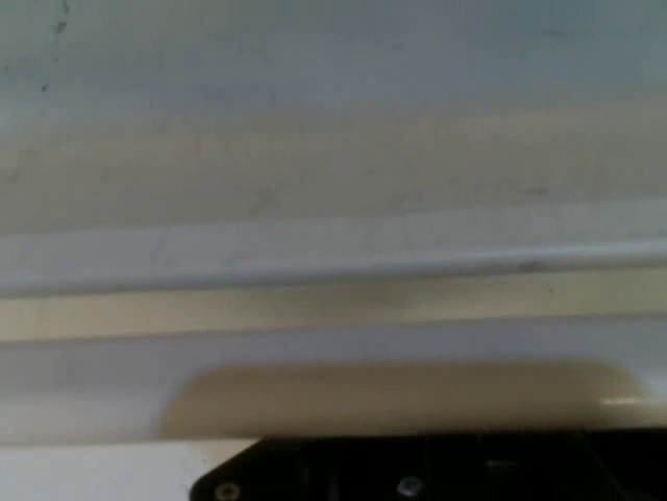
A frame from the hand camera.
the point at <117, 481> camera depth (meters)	0.267
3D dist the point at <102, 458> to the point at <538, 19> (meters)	0.268
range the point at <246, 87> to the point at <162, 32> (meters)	0.049
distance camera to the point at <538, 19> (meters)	0.283
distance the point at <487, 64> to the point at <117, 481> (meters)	0.238
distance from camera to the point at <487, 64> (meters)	0.278
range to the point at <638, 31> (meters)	0.279
